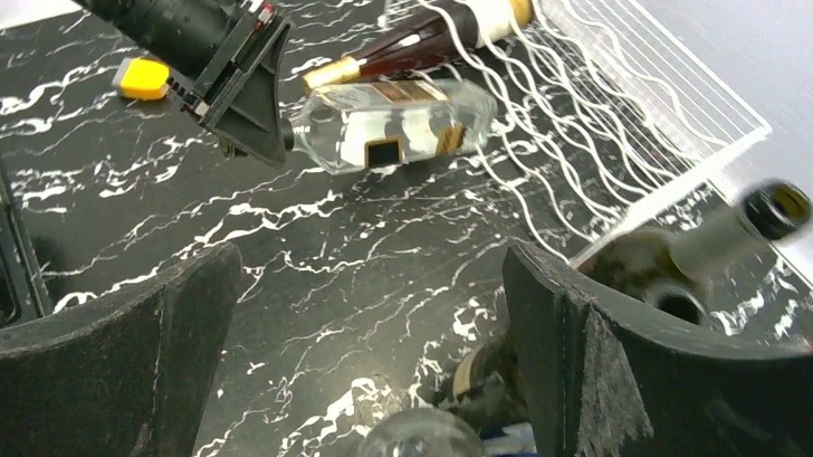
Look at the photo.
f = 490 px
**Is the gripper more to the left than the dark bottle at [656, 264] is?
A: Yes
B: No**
A

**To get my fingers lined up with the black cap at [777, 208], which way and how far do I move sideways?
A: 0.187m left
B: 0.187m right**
B

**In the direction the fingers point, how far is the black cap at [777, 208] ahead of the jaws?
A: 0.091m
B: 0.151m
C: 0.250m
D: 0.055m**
D

